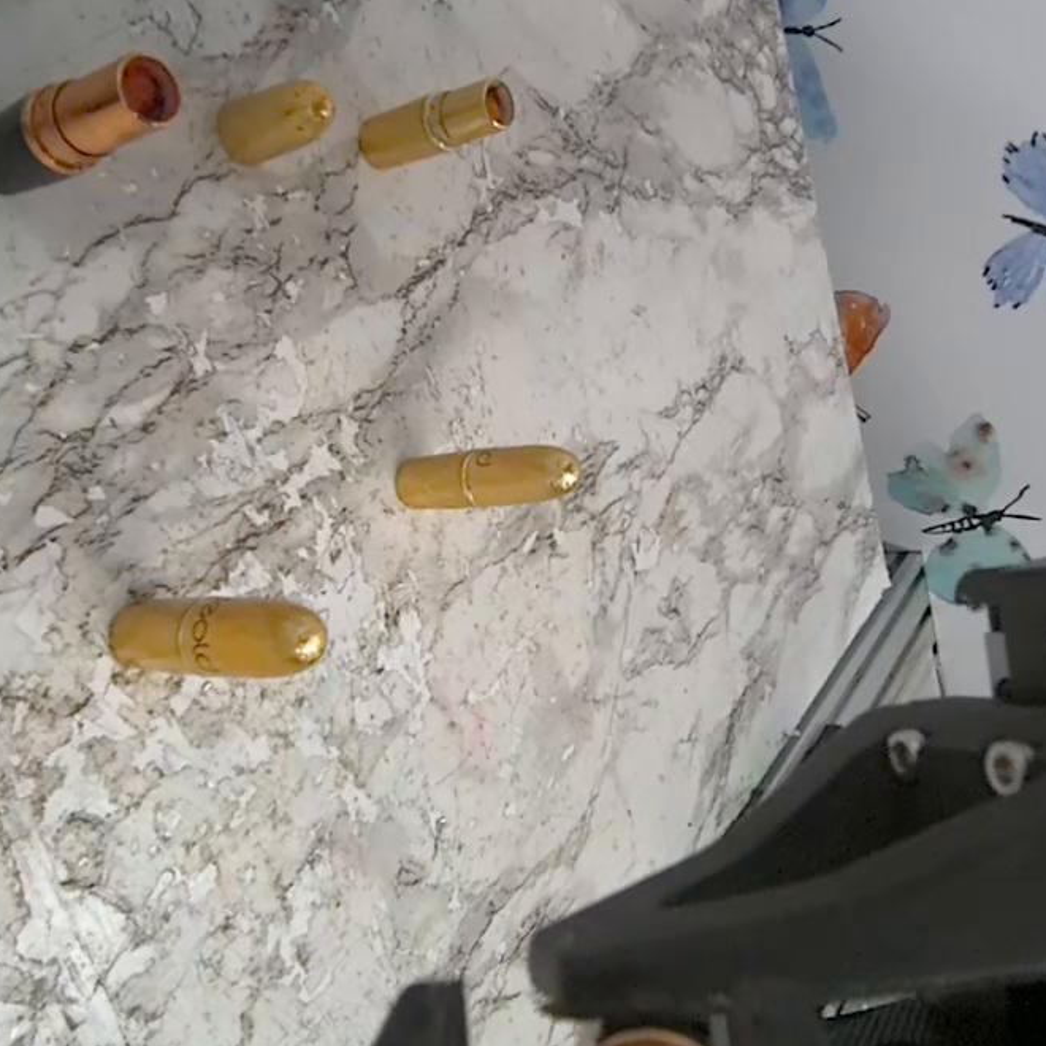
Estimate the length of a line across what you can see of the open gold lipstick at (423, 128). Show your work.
Physical size ≈ 5.7 cm
Edge pixels: (360, 148), (512, 101)
Apparent size = sqrt((512 - 360)^2 + (148 - 101)^2) = 159 px
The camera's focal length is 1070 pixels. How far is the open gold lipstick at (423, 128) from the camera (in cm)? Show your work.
Depth = focal length * physical size / apparent size = 1070 * 5.7 / 159 = 38.4 cm
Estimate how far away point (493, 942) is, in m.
0.404
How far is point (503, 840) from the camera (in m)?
0.412
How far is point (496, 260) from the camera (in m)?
0.438
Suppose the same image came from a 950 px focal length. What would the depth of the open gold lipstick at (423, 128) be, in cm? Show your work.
Depth = focal length * physical size / apparent size = 950 * 5.7 / 159 = 34.1 cm
